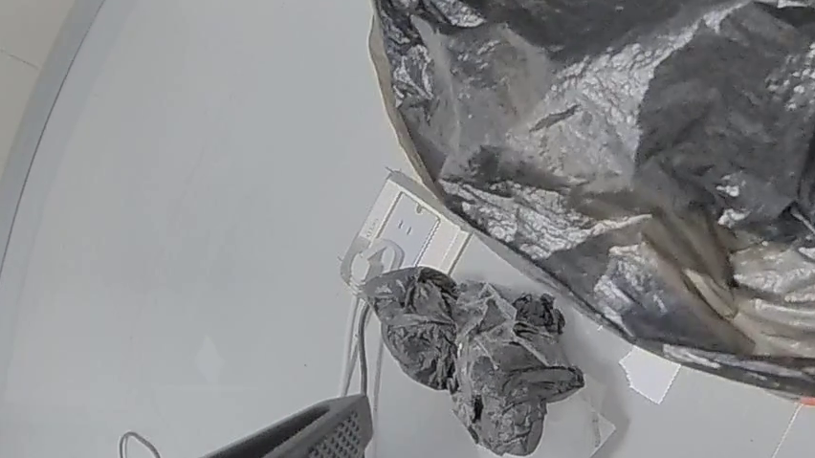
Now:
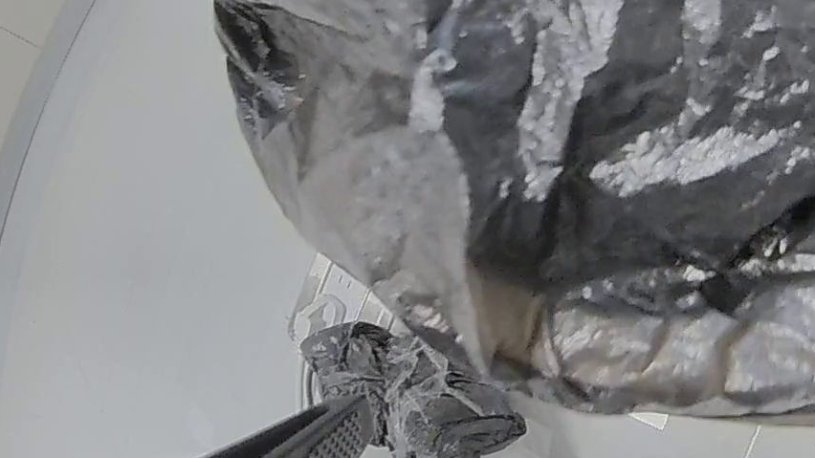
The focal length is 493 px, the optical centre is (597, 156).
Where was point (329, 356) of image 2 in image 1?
[394, 298]
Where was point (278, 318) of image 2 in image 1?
[333, 259]
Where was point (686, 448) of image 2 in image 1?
[735, 412]
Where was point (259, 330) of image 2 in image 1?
[309, 270]
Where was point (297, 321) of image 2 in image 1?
[355, 263]
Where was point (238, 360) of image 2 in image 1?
[284, 299]
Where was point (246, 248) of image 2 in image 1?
[300, 189]
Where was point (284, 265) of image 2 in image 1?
[341, 209]
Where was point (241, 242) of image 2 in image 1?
[295, 183]
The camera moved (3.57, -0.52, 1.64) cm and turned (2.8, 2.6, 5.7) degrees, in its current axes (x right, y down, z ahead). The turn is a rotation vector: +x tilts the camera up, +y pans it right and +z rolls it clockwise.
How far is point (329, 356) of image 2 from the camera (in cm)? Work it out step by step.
In image 1: (394, 298)
Lens distortion: too large to triangulate
Depth by eye ~ 28.8 cm
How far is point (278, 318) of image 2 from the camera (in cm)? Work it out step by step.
In image 1: (333, 259)
Lens distortion: too large to triangulate
Depth by eye ~ 40.5 cm
